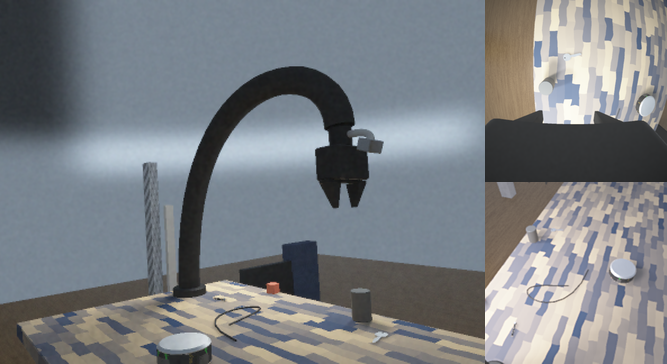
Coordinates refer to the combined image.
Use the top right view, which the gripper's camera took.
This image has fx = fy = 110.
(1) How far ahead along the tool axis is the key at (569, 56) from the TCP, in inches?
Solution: Still 8.8 in.
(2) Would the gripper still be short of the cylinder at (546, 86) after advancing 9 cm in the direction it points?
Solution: Yes
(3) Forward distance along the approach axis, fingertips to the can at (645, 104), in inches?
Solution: Roughly 7.8 in ahead of the tips.
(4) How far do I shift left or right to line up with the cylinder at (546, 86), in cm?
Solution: Best guess: 5.5 cm left.
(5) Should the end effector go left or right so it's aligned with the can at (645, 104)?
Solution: Should be right.
